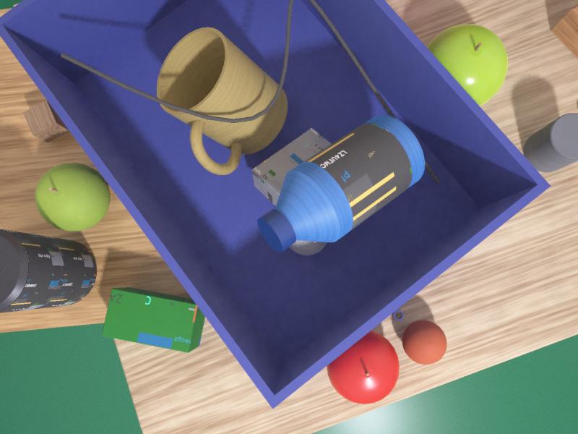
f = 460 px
**distance from the box near 154,319 to the mug near 225,100 in cm? Number only.**
20.5

**In this image, which is closer: the bottle near 344,184 or the box near 154,319?**
bottle

**In this photo, does the mug near 225,100 lie less than 60 centimeters from the point the shot was taken from? Yes or no?**
yes

**Determine the distance from the bottle near 344,184 to the point at 381,345. Answer in cm. Number only.**
15.7

